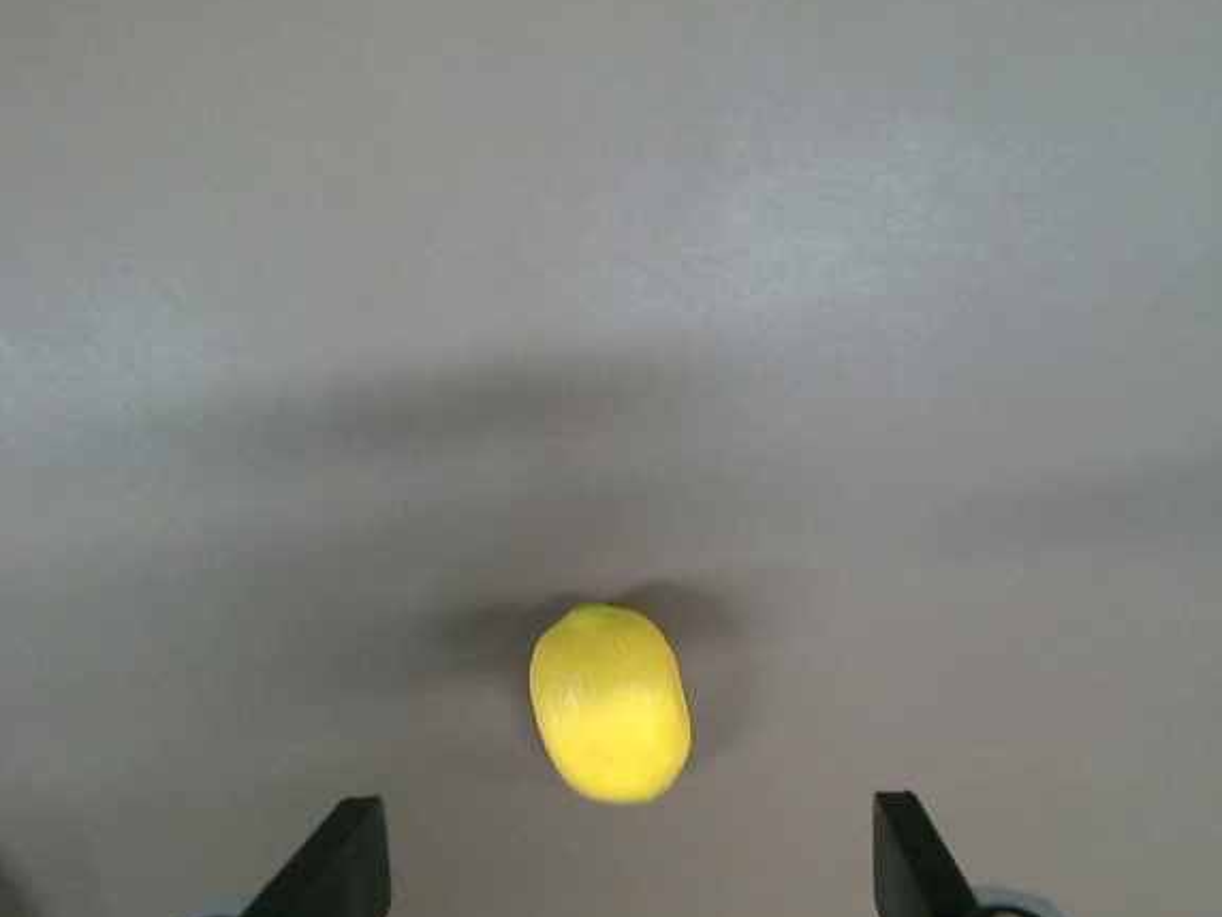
the lemon grasp width: 5.9 centimeters
the lemon range from camera: 31.0 centimeters
